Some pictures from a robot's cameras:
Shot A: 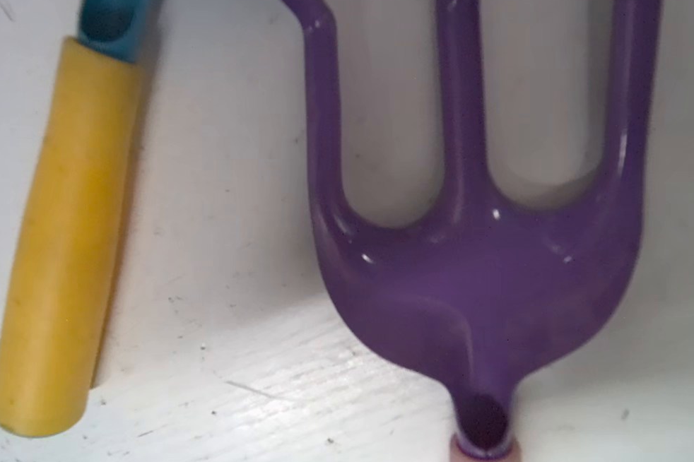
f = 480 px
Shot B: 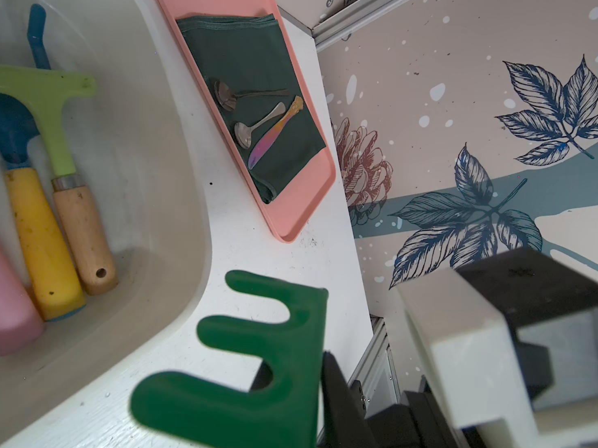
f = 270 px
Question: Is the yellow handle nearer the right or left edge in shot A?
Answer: Left.

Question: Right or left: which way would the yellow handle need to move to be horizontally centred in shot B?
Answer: Right.

